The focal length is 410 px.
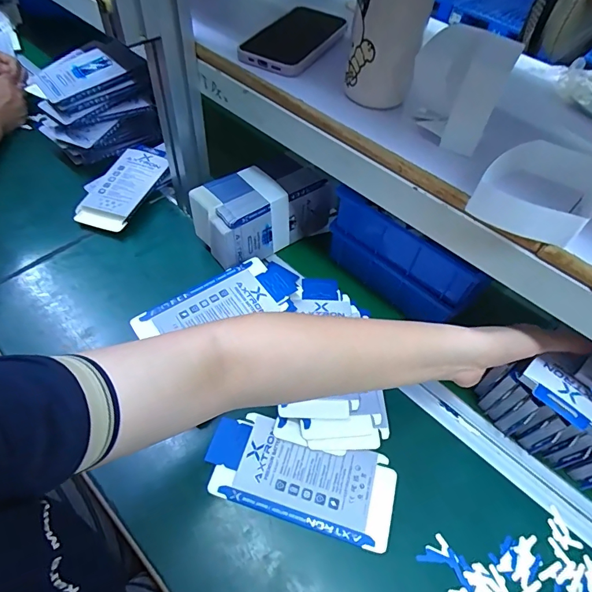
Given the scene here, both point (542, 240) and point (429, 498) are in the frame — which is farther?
point (429, 498)

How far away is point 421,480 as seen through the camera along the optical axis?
1.380ft

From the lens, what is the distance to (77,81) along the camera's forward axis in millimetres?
632

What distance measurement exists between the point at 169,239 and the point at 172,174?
12.2 centimetres

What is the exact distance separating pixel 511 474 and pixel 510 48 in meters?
0.400

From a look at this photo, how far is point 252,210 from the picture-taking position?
51.3 centimetres

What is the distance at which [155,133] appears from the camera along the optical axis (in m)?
0.702

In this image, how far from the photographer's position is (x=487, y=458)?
17.19 inches

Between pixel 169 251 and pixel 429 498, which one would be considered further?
pixel 169 251

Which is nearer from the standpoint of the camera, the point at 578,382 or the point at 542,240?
the point at 542,240

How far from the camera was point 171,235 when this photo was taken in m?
0.594

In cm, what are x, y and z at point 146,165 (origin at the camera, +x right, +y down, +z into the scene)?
(-23.4, -20.4, 64.4)

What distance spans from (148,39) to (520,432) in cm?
55.9

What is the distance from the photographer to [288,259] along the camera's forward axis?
0.610 metres

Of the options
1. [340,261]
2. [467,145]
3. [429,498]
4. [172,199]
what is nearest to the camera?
[467,145]

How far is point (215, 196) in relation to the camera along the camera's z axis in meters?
0.517

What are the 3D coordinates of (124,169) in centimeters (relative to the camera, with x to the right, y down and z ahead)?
(-26.4, -19.4, 63.4)

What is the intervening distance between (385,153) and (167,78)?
294 mm

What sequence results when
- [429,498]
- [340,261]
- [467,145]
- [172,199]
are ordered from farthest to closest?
[172,199] → [340,261] → [429,498] → [467,145]

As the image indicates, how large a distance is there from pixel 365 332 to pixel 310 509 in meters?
0.184

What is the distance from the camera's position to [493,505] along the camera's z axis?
40.9cm

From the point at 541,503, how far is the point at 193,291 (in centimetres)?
43.8

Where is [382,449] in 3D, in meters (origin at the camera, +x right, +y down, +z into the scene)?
(0.091, 0.161, 0.432)
